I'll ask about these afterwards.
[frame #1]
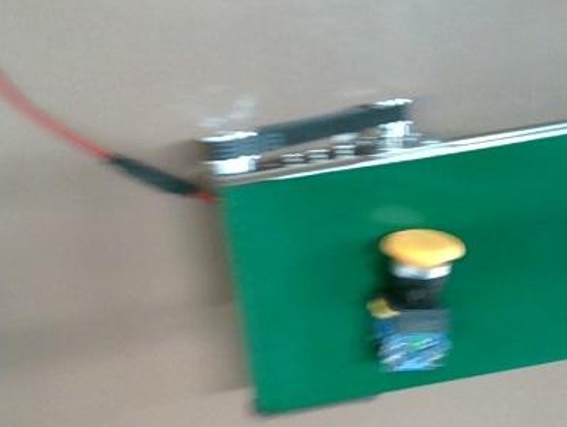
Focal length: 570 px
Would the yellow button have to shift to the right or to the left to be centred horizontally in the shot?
Left.

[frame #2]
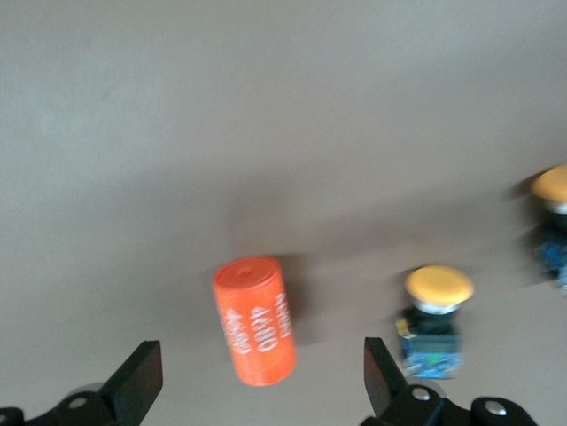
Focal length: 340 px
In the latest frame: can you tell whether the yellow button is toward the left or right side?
Right.

